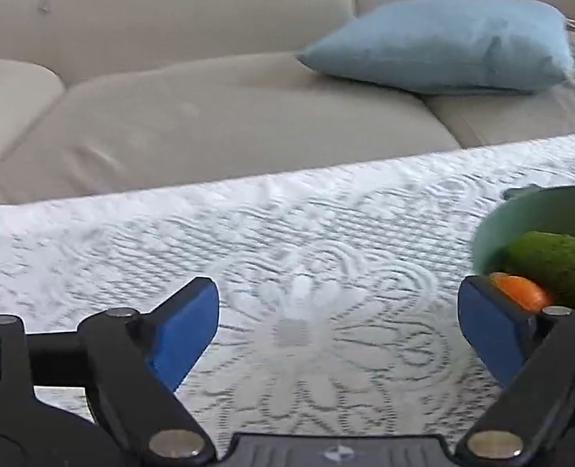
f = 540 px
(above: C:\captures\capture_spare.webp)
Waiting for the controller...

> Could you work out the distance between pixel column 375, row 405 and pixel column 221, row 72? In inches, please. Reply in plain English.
The distance separating pixel column 375, row 405 and pixel column 221, row 72 is roughly 32.3 in.
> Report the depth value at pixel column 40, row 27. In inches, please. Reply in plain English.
From the lens, pixel column 40, row 27 is about 47.1 in away.
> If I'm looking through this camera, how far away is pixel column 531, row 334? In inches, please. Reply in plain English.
The estimated depth of pixel column 531, row 334 from the camera is 4.0 in.
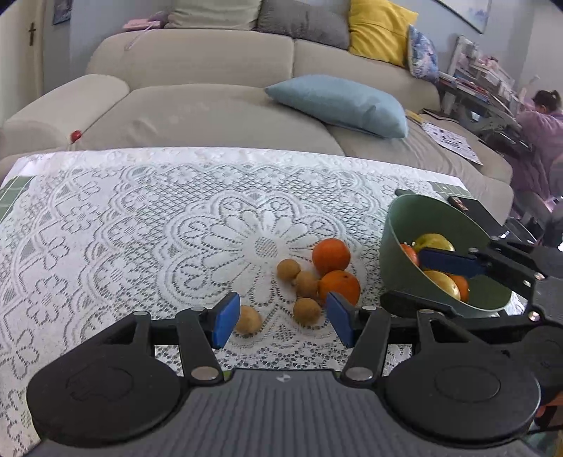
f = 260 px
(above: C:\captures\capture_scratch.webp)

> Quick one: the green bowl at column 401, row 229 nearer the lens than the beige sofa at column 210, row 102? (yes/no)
Yes
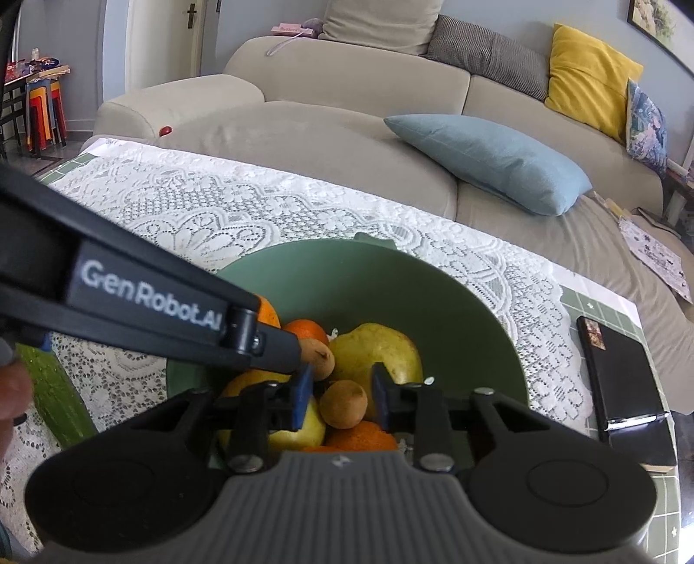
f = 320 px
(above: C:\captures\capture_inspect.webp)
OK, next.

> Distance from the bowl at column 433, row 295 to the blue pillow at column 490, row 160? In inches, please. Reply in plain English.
The 3D distance between the blue pillow at column 490, row 160 and the bowl at column 433, row 295 comes to 19.2 in.
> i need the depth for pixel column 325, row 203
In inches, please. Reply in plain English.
Pixel column 325, row 203 is at a depth of 17.7 in.
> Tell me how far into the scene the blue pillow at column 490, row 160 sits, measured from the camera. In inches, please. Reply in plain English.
Looking through the camera, the blue pillow at column 490, row 160 is about 22.2 in away.
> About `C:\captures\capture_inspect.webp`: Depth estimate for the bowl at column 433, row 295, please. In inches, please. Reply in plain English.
The bowl at column 433, row 295 has a depth from the camera of 8.9 in.
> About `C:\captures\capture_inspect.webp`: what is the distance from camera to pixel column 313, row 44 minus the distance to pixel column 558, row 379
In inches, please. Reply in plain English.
The extra depth of pixel column 313, row 44 over pixel column 558, row 379 is 28.8 in.
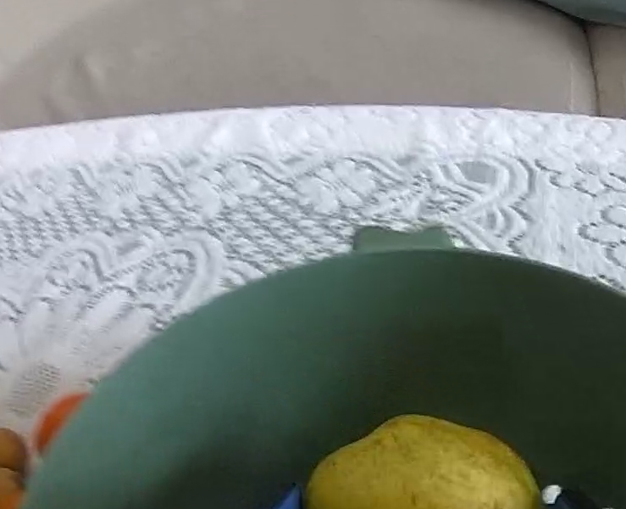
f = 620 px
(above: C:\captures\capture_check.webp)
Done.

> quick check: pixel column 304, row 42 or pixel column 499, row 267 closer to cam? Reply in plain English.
Between pixel column 304, row 42 and pixel column 499, row 267, the lens is nearest to pixel column 499, row 267.
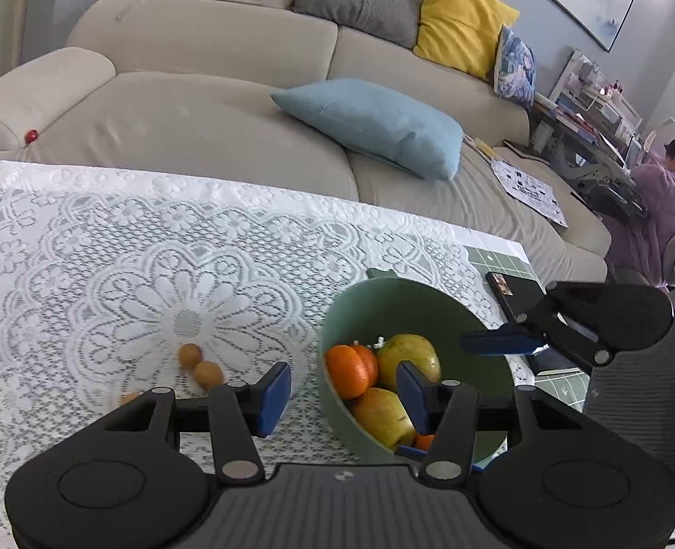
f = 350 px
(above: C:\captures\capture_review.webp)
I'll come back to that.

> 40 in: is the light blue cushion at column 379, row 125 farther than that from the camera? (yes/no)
No
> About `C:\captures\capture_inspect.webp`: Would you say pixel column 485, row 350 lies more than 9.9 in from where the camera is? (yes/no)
No
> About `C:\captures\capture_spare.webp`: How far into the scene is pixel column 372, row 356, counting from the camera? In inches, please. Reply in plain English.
The z-distance from the camera to pixel column 372, row 356 is 14.6 in.
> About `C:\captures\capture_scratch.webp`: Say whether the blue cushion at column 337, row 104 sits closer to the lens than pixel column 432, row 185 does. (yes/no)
No
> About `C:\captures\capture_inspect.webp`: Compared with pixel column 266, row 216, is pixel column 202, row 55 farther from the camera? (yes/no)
Yes
